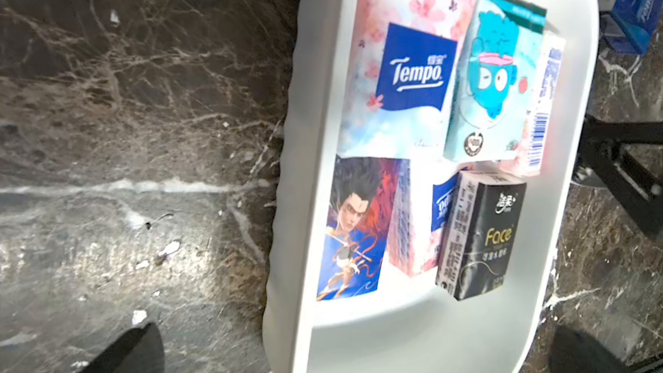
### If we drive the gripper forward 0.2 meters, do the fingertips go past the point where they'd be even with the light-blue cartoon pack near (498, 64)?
Yep.

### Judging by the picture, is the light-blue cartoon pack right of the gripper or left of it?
Right.

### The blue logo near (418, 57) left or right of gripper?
Right.

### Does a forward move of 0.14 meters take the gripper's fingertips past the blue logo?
Yep.

